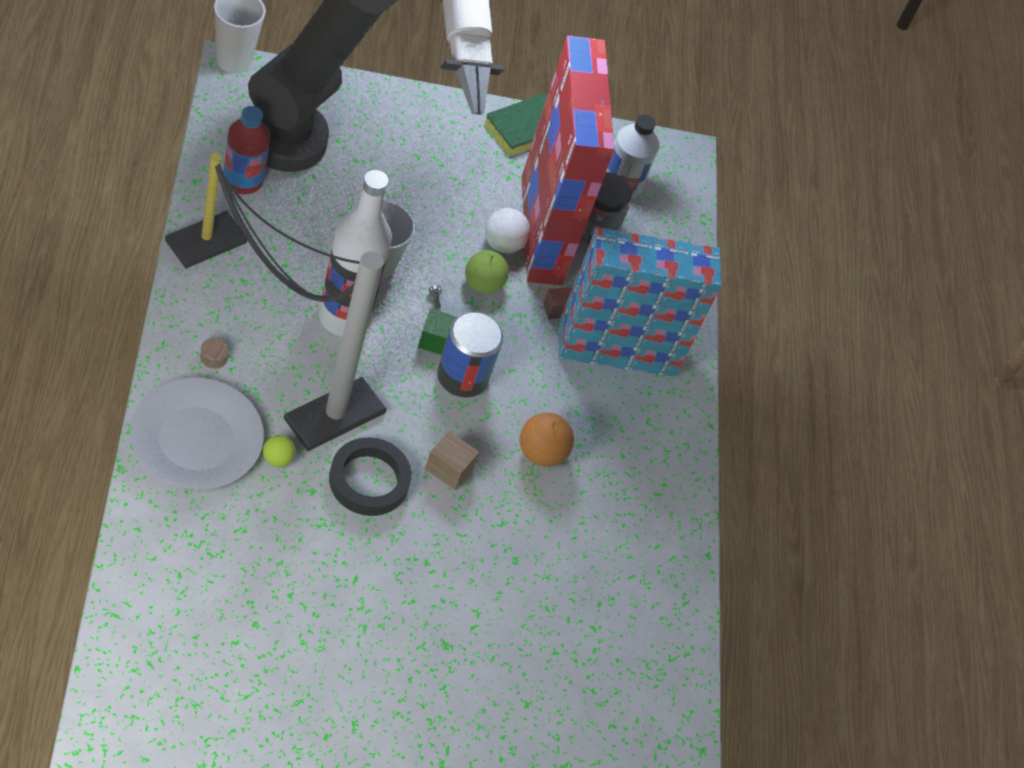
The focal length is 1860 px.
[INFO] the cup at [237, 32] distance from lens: 276 centimeters
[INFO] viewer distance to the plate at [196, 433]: 247 centimeters
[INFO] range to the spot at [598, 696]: 238 centimeters
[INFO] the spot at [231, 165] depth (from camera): 267 centimeters
